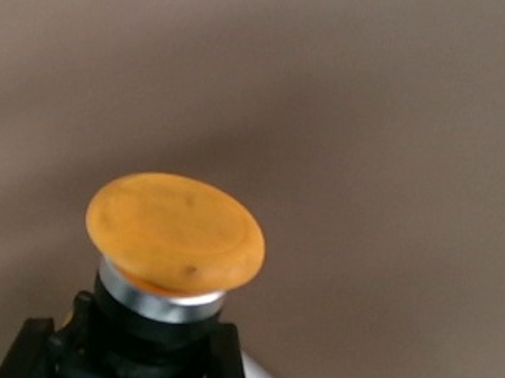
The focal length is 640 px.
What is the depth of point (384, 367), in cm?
51.5
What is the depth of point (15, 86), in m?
0.486
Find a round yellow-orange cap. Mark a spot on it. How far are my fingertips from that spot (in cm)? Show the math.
Where the fingertips would meet: pixel (133, 360), depth ≈ 16.4 cm
Round yellow-orange cap: pixel (173, 232), depth ≈ 14.2 cm
Forward = object depth − fingertip depth = 14.2 − 16.4 = -2.2 cm
Right of the fingertips ≈ 1.0 cm
Down from the fingertips ≈ -3.7 cm
Total distance = √(forward² + right² + down²) = √((-2.2)² + 1.0² + (-3.7)²) = 4.4 cm
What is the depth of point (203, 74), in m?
0.467
